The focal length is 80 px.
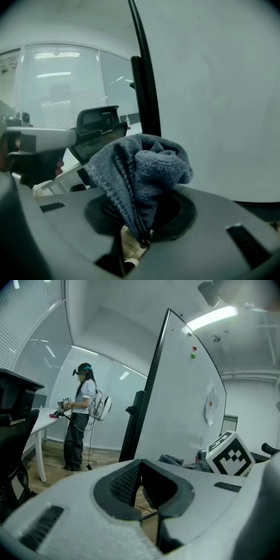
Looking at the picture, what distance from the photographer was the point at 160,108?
15.0 cm

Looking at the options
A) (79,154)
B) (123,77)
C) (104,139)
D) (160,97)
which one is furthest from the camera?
(123,77)

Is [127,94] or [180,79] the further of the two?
[127,94]

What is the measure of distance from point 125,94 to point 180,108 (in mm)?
1880

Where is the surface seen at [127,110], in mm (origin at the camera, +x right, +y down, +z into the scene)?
(-288, -668, 1778)

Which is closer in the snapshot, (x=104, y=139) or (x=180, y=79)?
(x=180, y=79)

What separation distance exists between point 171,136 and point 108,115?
1.620ft

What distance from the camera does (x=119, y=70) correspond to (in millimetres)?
1469

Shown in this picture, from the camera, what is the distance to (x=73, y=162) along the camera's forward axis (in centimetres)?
60.6

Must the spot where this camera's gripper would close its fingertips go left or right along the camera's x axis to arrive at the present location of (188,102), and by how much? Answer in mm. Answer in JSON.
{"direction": "right", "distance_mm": 88}

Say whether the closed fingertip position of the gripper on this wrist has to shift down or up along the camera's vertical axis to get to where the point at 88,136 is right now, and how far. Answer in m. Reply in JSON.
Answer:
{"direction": "up", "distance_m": 0.077}

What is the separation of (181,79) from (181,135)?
0.324 feet

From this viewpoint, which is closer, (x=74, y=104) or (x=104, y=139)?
(x=104, y=139)

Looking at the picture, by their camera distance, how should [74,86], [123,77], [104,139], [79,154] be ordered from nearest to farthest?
1. [79,154]
2. [104,139]
3. [74,86]
4. [123,77]

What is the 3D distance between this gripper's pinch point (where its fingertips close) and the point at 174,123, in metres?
0.118

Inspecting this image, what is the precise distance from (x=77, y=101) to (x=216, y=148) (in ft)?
4.940

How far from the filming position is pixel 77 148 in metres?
0.475

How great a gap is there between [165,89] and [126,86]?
194.3cm

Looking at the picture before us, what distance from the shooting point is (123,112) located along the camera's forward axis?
169.6 centimetres

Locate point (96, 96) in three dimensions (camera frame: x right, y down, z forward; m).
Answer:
(-0.728, -0.747, 1.215)

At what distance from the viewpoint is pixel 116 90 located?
148.7cm

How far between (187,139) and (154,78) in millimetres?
132

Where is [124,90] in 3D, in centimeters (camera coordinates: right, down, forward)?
(-34.4, -109.1, 164.6)

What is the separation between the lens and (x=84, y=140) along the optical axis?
493 mm

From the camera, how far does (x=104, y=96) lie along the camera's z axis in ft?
4.327

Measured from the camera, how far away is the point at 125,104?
1.718 meters

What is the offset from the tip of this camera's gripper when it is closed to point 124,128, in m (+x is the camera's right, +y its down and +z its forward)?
(-0.139, -0.157, 0.650)
